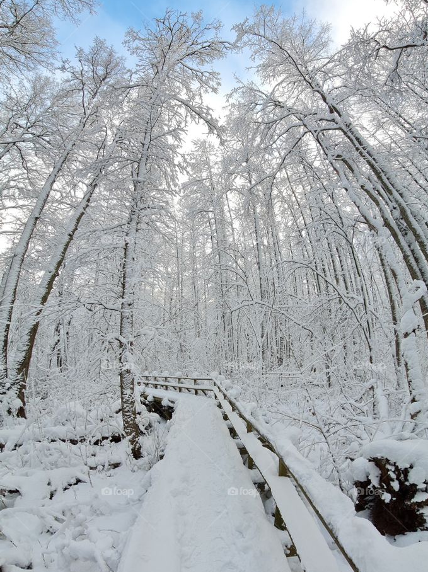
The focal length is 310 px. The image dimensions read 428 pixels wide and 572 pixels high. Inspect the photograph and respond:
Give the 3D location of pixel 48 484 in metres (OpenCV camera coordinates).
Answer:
(-2.87, 3.49, 5.05)

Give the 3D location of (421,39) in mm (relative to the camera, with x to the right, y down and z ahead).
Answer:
(3776, -4358, 6063)

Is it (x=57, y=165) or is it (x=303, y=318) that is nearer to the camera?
(x=303, y=318)

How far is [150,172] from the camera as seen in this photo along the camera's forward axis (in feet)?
32.6

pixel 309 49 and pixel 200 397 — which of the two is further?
pixel 200 397

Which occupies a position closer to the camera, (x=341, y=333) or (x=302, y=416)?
(x=302, y=416)

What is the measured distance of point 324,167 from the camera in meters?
9.95

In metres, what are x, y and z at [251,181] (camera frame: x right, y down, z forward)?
(1.69, -4.36, 14.18)

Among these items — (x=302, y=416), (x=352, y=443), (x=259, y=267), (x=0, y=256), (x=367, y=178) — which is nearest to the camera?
(x=352, y=443)

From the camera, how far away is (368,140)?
296 inches

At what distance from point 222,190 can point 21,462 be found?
48.9 feet

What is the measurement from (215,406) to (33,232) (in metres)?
9.01

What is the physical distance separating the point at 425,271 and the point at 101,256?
321 inches

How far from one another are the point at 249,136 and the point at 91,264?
231 inches

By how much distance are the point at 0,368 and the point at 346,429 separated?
10.1 m

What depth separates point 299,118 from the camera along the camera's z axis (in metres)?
7.89

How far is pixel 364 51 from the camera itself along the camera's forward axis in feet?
23.5

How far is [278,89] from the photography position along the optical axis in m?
8.61

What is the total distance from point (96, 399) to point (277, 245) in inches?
432

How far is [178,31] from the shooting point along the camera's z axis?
31.1ft

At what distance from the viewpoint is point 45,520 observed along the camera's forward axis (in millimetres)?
3741

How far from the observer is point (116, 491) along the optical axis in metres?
4.89

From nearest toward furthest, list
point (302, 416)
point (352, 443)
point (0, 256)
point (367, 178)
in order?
point (352, 443) < point (302, 416) < point (367, 178) < point (0, 256)
